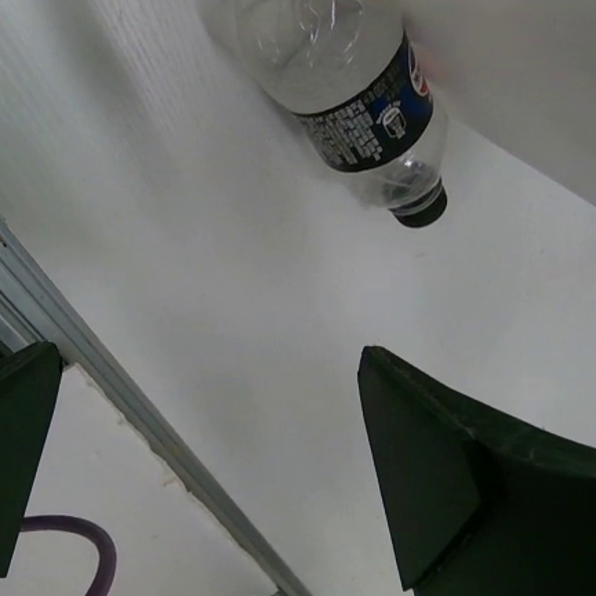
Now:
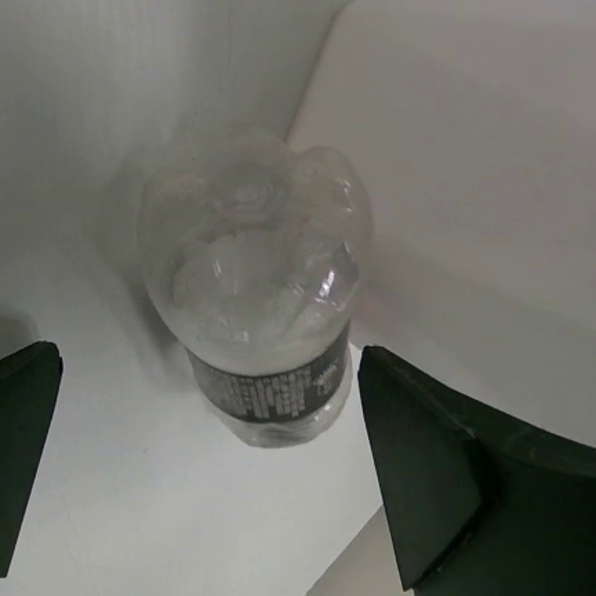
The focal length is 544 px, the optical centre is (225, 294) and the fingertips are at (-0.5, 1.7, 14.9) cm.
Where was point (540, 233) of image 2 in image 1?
out of view
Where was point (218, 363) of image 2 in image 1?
[296, 106]
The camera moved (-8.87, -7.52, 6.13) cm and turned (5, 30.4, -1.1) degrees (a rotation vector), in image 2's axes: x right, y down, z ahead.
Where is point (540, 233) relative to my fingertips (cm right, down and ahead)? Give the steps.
Same point in image 1: out of view, so can't triangulate
Depth: about 13.2 cm
Right of the camera = (x - centre x) * depth / focal length = (540 - 225) * 13.2 / 544 = 7.6 cm
Down from the camera = (y - centre y) * depth / focal length = (233 - 294) * 13.2 / 544 = -1.5 cm
From the fingertips = (right, down, depth) - fingertips = (7.6, -1.5, 13.2) - (-0.5, 1.7, 14.9) = (8.1, -3.2, -1.7) cm
Between the fingers? no
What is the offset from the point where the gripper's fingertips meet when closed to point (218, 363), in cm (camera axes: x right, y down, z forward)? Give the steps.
Same point in image 1: (296, 106)
Lens distortion: small
With the camera's turn undone = (296, 106) rotated by (-5, -30.4, 1.1) degrees = (0, 145)
Parallax in x = 0 - 218 = -218 px
Pixels from centre = 0 - 225 = -225 px
Depth = (focal length * move right - pixels from centre * move ahead) / parallax = (544 * (-8.87) - (-225) * 6.13) / (-218) = (-4825.28 - (-1379.25)) / (-218) = -3446.03 / (-218) = 15.8 cm
Right of the camera = (x - centre x) * depth / focal length = (218 - 225) * 15.8 / 544 = -0.2 cm
Down from the camera = (y - centre y) * depth / focal length = (363 - 294) * 15.8 / 544 = 2.0 cm
From the fingertips = (right, down, depth) - fingertips = (-0.2, 2.0, 15.8) - (-0.5, 1.7, 14.9) = (0.3, 0.3, 0.9) cm
Between the fingers? yes
